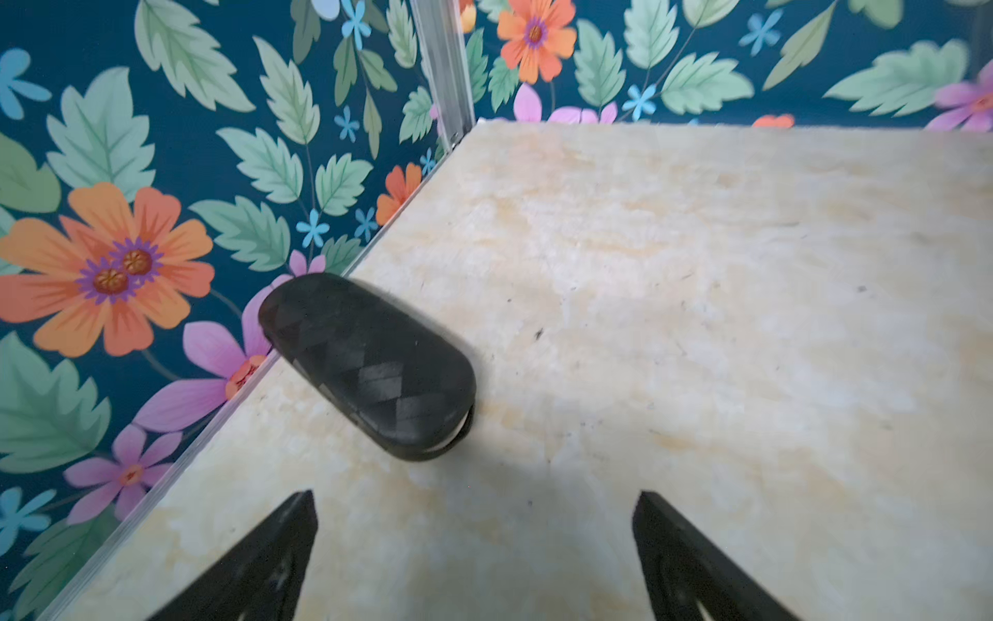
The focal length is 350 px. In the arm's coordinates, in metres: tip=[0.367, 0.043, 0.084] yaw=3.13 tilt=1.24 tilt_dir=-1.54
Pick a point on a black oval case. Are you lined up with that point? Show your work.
Black oval case: pixel (367, 366)
Going straight down, the gripper lands at: (504, 565)
Error right in the image ≈ -0.069 m
Error up in the image ≈ 0.083 m
Image right, in the arm's axes = (cos(yaw), sin(yaw)) = (cos(3.13), sin(3.13)) = (-1.000, 0.012)
Image up, in the arm's axes = (-sin(yaw), cos(yaw)) = (-0.012, -1.000)
Move = error right · image right + error up · image up = -0.069 · (-1.000, 0.012) + 0.083 · (-0.012, -1.000) = (0.068, -0.084) m
Target = tip + move = (0.367, 0.043) + (0.068, -0.084) = (0.435, -0.041) m
Length of the move = √(0.068² + (-0.084)²) = 0.108 m
Lined up (within 0.02 m)? 0.108 ≥ 0.02, so no
